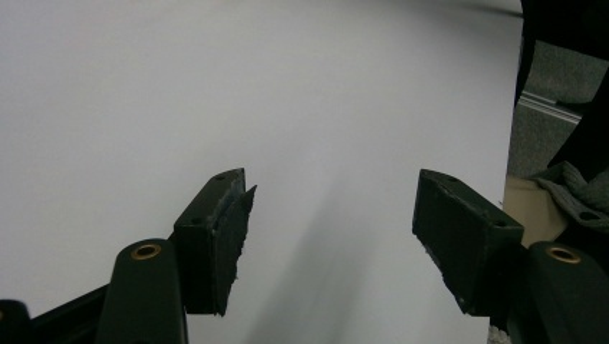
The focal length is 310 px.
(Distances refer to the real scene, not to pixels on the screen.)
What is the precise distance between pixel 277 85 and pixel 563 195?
0.992 ft

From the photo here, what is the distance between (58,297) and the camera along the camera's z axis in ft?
0.529

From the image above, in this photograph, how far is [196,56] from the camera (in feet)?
0.893

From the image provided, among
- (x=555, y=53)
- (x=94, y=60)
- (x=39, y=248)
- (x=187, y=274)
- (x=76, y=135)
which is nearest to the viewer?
(x=187, y=274)

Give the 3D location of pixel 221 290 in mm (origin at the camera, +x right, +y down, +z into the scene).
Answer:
(-20, 28, 74)

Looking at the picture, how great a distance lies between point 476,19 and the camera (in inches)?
13.38

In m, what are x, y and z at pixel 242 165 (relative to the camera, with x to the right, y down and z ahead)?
(-0.043, -0.005, 0.214)

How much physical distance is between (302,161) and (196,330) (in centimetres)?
12.1

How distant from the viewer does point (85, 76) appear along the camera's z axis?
0.820 ft

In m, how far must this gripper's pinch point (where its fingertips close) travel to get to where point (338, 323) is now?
0.089

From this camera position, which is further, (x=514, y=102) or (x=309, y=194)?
(x=514, y=102)

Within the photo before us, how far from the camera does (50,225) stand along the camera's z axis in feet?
0.596

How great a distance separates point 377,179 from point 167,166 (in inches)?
5.62

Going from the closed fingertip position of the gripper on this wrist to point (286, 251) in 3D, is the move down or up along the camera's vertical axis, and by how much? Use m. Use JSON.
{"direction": "down", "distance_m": 0.039}

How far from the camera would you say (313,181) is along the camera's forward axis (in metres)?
0.211

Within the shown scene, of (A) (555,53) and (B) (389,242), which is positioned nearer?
(B) (389,242)

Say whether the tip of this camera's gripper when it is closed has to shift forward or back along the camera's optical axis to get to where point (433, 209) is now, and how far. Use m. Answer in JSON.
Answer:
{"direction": "back", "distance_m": 0.021}

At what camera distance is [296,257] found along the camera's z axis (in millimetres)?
183

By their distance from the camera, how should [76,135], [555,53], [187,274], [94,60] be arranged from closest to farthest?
[187,274], [76,135], [94,60], [555,53]

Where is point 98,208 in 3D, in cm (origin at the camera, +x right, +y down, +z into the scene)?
(-12.6, 2.2, 19.0)

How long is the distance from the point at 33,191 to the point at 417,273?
0.240 m

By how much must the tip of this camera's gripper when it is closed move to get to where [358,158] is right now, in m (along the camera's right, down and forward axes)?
(0.029, -0.017, 0.111)

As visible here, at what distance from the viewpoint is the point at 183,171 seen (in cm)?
20.8

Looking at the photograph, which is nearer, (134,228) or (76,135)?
(134,228)

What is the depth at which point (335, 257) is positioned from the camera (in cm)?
18.4

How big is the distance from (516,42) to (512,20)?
1.65 inches

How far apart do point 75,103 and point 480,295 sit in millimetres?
280
